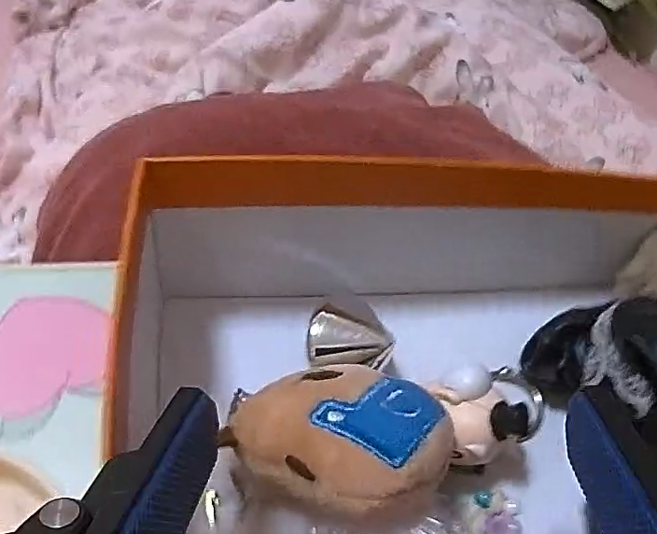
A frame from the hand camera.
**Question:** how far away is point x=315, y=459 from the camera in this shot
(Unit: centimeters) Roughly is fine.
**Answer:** 12

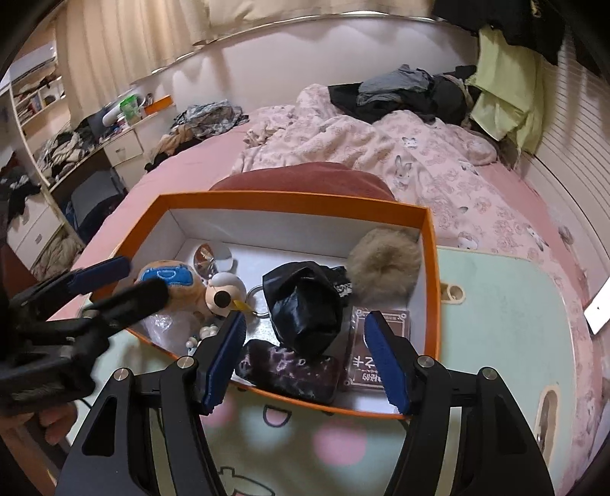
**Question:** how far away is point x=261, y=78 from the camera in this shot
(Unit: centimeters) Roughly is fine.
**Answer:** 101

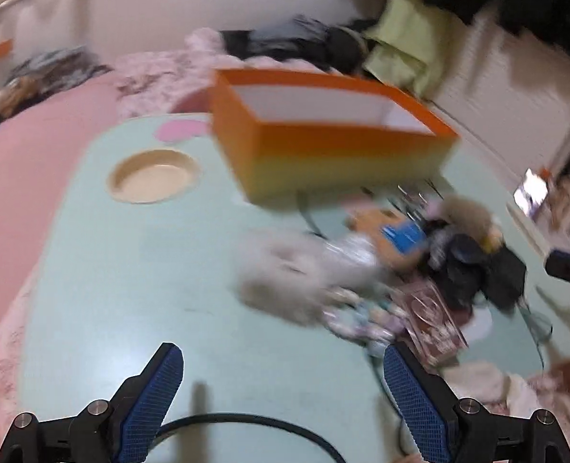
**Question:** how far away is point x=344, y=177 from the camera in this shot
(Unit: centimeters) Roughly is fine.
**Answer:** 24

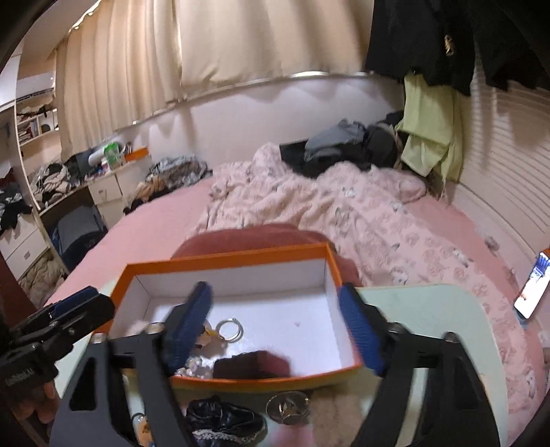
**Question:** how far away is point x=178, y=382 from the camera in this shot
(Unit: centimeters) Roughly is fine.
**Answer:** 12

